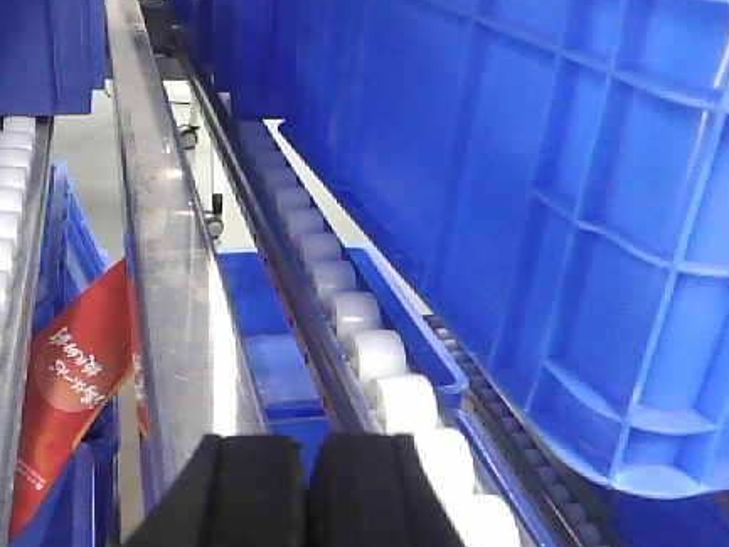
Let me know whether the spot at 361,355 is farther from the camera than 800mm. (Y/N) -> N
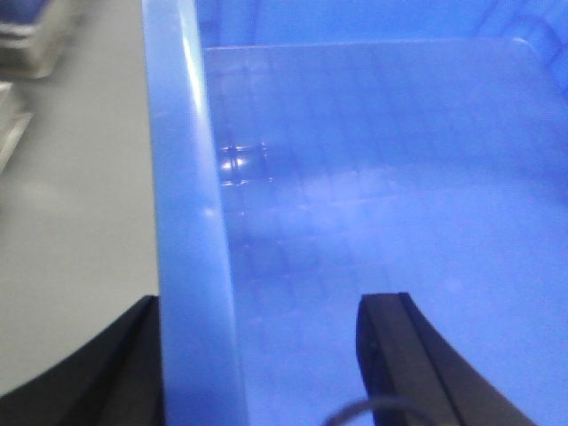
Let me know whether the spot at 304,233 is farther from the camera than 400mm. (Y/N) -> N
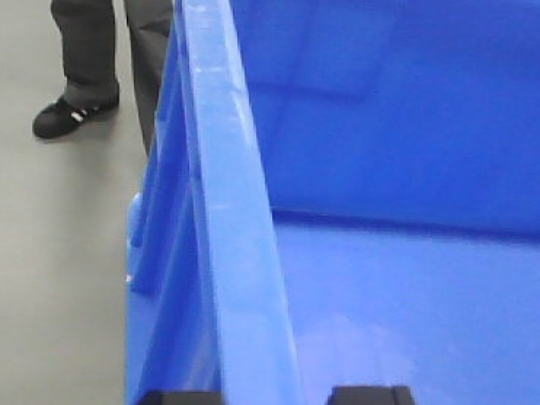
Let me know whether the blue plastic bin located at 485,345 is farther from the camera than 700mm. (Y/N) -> N
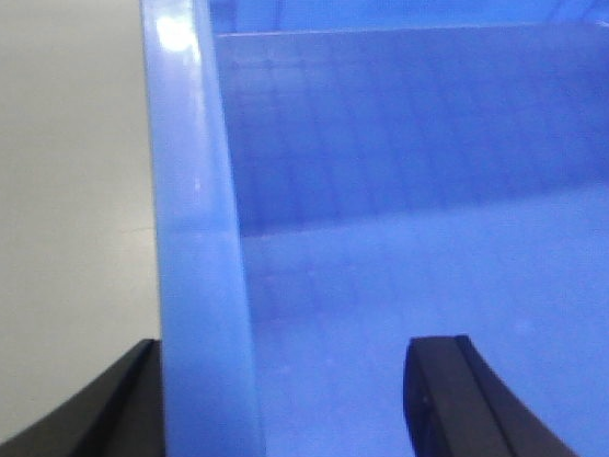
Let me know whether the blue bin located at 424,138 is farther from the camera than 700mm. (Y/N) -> N
